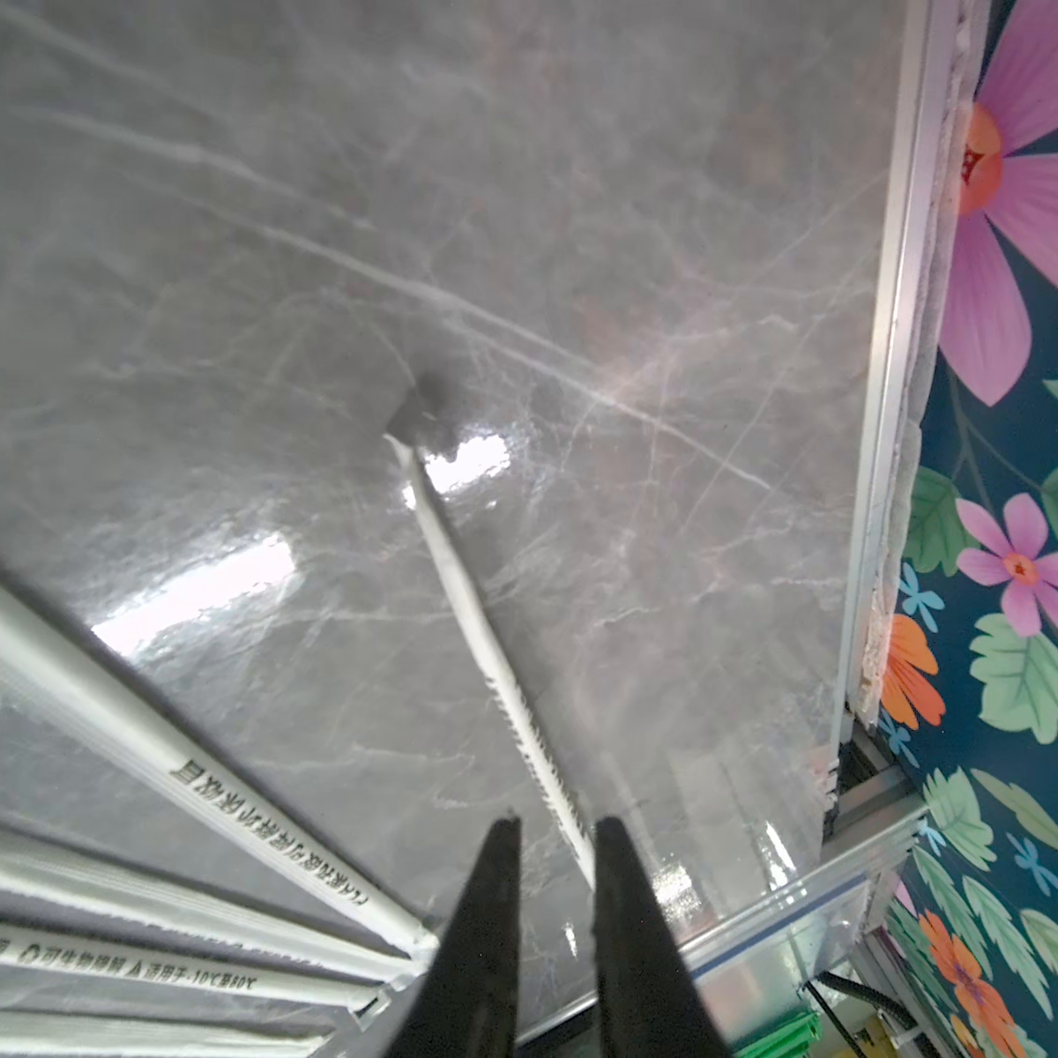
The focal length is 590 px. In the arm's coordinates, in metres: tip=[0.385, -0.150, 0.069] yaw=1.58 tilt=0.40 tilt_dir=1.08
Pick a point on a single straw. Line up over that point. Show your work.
Single straw: pixel (473, 622)
Going straight down, the gripper lands at: (463, 613)
Error right in the image ≈ 0.002 m
Error up in the image ≈ -0.003 m
Image right, in the arm's axes = (cos(yaw), sin(yaw)) = (cos(1.58), sin(1.58)) = (-0.009, 1.000)
Image up, in the arm's axes = (-sin(yaw), cos(yaw)) = (-1.000, -0.009)
Move = error right × image right + error up × image up = 0.002 × (-0.009, 1.000) + (-0.003) × (-1.000, -0.009) = (0.003, 0.002) m
Goal = tip + move = (0.385, -0.150) + (0.003, 0.002) = (0.388, -0.148) m
Length of the move = √(0.003² + 0.002²) = 0.004 m
Already lined up (within 0.02 m)? 0.004 < 0.02, so yes
